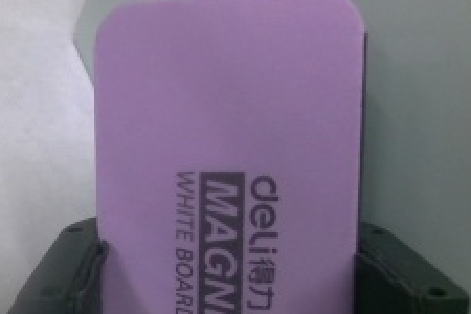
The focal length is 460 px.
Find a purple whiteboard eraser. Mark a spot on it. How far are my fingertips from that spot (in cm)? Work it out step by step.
Where the fingertips would meet: at (215, 250), depth ≈ 11.2 cm
Purple whiteboard eraser: at (227, 72), depth ≈ 7.9 cm
Ahead = object depth - fingertip depth = 7.9 - 11.2 = -3.3 cm
Right of the fingertips ≈ -0.1 cm
Down from the fingertips ≈ -3.3 cm
Total distance = √(ahead² + right² + down²) = √((-3.3)² + (-0.1)² + (-3.3)²) = 4.7 cm
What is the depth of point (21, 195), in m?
0.155
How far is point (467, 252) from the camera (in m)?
0.084
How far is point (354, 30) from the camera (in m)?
0.079
